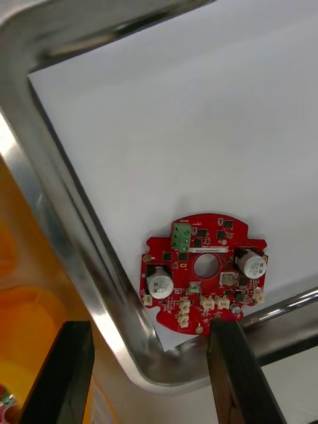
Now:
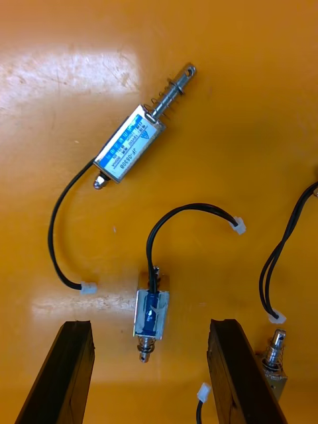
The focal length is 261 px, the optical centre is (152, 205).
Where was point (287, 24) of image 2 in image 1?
out of view
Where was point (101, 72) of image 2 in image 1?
out of view
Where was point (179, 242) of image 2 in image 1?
out of view
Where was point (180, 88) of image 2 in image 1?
out of view
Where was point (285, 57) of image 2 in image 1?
out of view
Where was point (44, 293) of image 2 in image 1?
out of view
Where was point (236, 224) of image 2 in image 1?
out of view
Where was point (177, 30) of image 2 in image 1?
out of view
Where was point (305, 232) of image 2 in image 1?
out of view
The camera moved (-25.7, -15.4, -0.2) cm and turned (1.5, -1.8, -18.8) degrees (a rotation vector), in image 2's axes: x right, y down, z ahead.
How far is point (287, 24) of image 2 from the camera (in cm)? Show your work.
Match in image 1: out of view, so can't triangulate
Depth by eye ≈ 10.2 cm
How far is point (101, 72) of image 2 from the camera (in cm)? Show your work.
Match in image 1: out of view, so can't triangulate
Depth by eye ≈ 10.7 cm
